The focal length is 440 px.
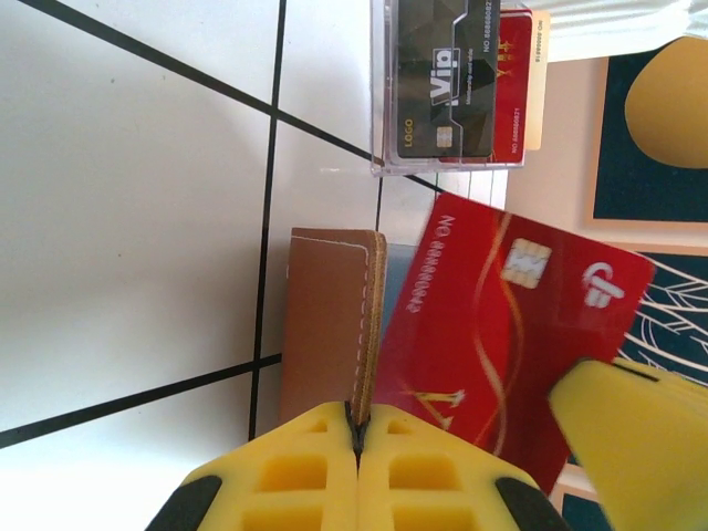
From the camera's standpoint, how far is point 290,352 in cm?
17.0

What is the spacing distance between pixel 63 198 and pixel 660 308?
665 mm

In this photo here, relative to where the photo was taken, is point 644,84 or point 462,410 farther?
point 644,84

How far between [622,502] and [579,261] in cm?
5.2

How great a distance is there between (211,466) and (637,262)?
3.94 inches

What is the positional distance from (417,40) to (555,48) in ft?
0.70

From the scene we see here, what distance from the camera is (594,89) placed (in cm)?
60.0

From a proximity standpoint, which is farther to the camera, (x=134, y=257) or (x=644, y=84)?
(x=644, y=84)

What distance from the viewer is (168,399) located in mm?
139

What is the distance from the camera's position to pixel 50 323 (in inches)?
4.17

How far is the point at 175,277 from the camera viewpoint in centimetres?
13.7

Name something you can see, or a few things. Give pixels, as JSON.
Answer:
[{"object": "clear tray", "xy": [382, 100]}, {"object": "single card holder", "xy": [326, 321]}]

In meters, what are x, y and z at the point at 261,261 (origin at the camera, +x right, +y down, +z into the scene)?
(-0.035, -0.003, 0.172)

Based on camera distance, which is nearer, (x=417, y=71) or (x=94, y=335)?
(x=94, y=335)

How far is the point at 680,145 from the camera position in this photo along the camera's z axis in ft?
1.83

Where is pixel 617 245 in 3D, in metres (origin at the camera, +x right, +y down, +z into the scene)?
(0.361, -0.031, 0.589)

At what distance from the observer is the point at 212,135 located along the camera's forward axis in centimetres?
14.5

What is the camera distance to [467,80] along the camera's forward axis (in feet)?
0.79
